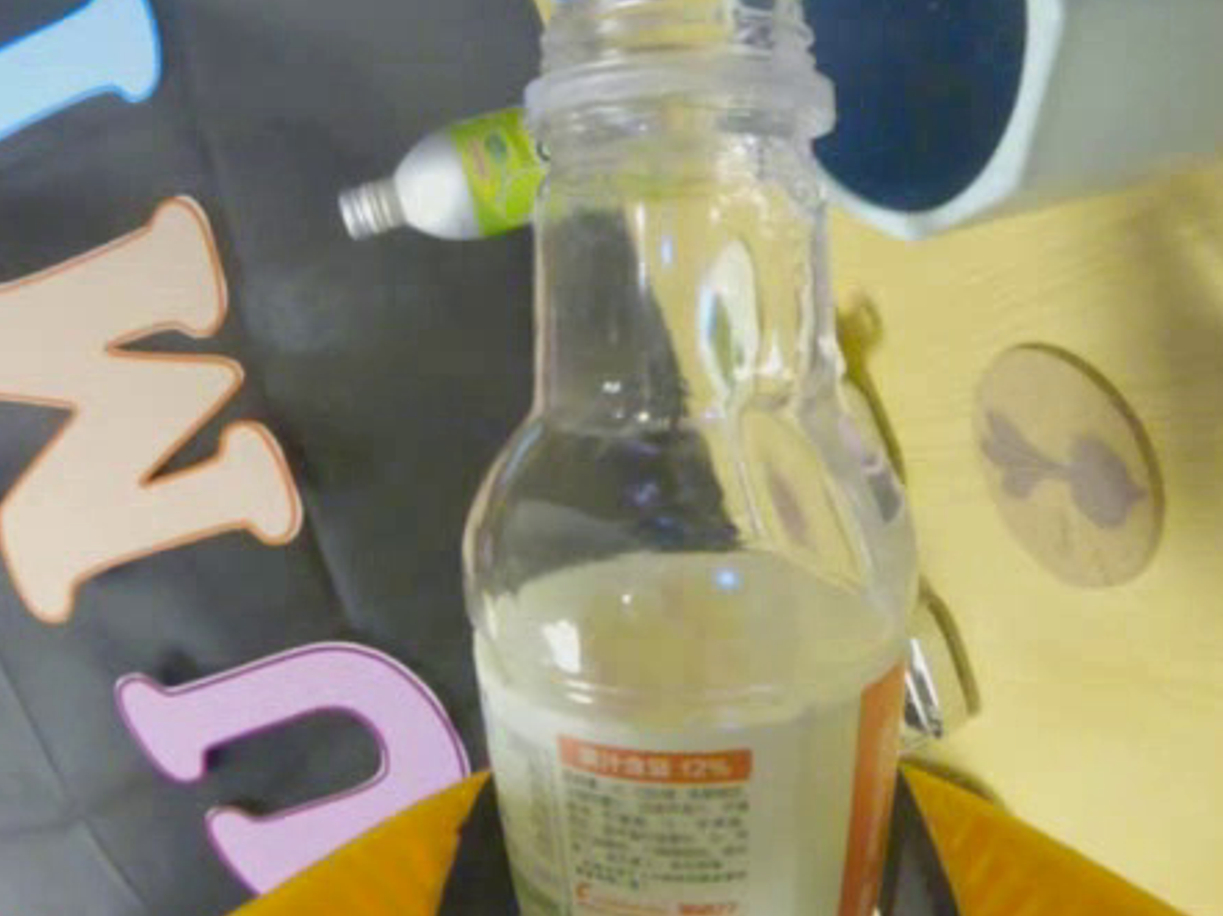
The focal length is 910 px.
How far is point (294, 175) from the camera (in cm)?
68.6
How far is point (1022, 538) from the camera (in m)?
0.302
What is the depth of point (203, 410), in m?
0.678
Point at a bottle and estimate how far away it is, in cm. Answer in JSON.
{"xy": [690, 543], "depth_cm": 9.9}
